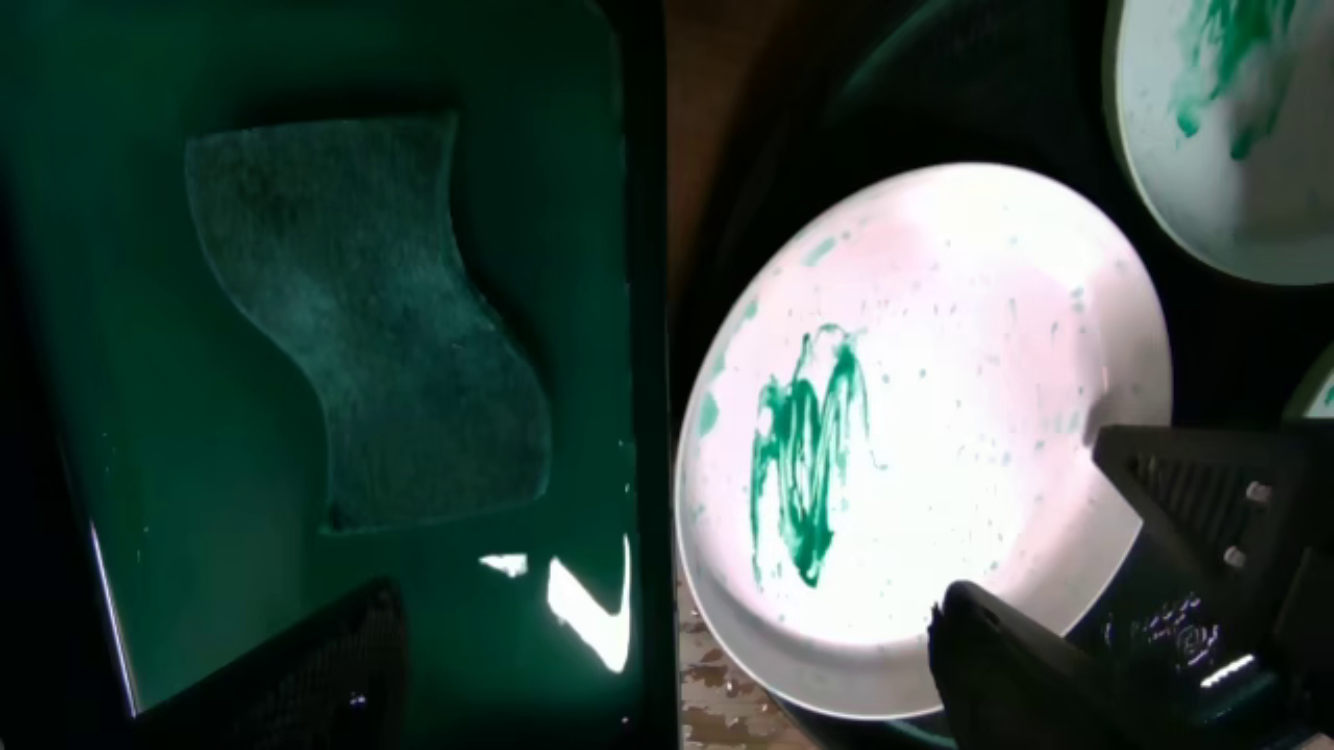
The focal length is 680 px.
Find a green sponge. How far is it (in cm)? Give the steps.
Pixel: (367, 313)
Edges: (309, 122), (437, 521)
Size in the image = sqrt((437 - 309)**2 + (521 - 122)**2) = 419 px
True size ~ 11.6 cm
Depth = focal length * true size / size in the image = 680 * 11.6 / 419 = 18.8 cm
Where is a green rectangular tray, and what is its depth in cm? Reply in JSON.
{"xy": [126, 313], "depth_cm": 20.0}
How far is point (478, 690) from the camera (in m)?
0.245
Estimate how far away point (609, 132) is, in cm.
20.9
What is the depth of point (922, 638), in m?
0.261
